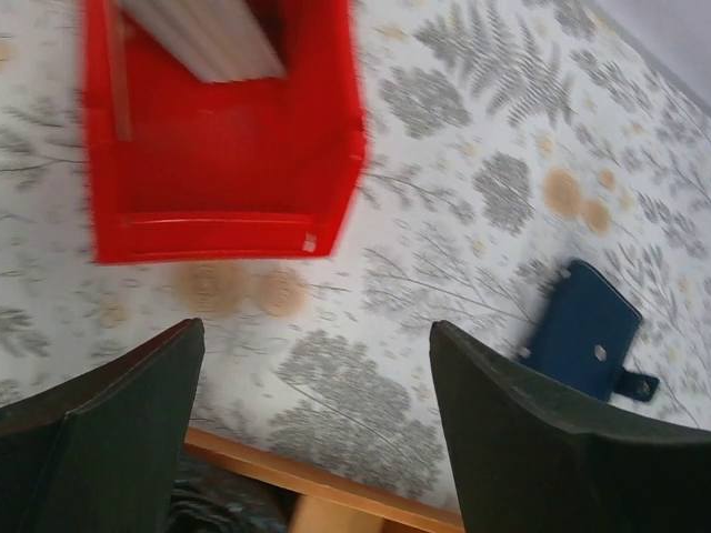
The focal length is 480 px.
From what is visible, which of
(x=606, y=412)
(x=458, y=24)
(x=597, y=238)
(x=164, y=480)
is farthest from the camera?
(x=597, y=238)

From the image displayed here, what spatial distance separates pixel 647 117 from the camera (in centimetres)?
45.7

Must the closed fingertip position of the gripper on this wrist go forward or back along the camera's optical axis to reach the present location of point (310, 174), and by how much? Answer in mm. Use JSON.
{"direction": "forward", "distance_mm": 108}

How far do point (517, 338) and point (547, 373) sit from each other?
0.032 meters

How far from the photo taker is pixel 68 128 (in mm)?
236

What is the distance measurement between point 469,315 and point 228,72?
22.0 cm

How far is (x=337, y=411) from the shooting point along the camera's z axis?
28.5cm

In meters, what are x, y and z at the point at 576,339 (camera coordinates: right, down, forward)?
(0.159, 0.053, 0.354)

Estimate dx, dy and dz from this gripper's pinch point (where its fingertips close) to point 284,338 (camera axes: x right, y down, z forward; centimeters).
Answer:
(-2.9, 2.1, 12.7)

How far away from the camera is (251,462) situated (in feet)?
0.693

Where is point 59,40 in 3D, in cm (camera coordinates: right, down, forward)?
(-15.5, -11.8, 23.9)

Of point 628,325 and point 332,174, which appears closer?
point 332,174

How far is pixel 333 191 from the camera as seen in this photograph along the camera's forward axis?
0.234 meters

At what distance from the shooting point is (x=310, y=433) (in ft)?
0.905

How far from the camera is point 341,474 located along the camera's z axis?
0.282 meters

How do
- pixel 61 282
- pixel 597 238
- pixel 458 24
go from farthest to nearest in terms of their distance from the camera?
pixel 597 238, pixel 458 24, pixel 61 282

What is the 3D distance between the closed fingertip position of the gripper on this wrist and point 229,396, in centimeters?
13.4

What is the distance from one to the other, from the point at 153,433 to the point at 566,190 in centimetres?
37.6

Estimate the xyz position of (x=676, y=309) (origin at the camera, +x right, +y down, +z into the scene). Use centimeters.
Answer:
(28.6, 3.8, 44.3)

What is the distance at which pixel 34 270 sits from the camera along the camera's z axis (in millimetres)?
222

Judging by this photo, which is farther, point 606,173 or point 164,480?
point 606,173

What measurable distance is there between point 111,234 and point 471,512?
175 mm

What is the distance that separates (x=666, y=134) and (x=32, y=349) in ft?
1.762

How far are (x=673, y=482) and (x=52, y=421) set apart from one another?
8.2 cm

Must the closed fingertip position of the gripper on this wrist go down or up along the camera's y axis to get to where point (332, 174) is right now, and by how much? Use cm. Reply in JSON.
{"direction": "up", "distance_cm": 6.5}

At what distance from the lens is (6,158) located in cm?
22.2

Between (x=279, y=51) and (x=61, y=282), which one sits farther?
(x=279, y=51)
